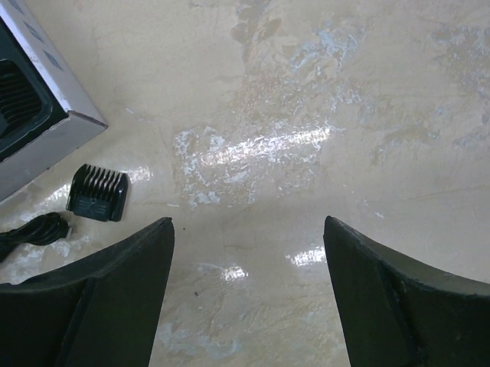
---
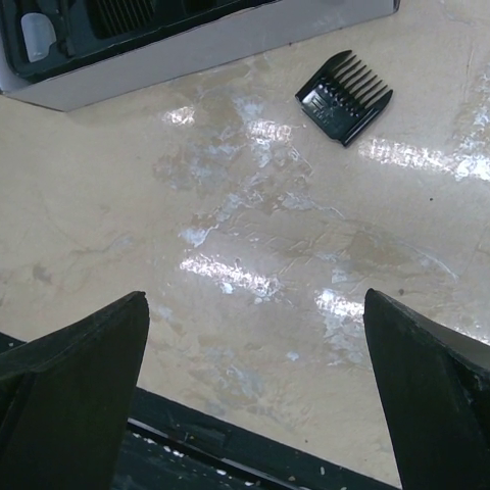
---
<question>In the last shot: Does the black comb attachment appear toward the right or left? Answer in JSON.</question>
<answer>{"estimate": "right"}</answer>
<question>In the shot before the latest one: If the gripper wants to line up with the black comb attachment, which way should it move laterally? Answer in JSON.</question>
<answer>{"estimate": "left"}</answer>
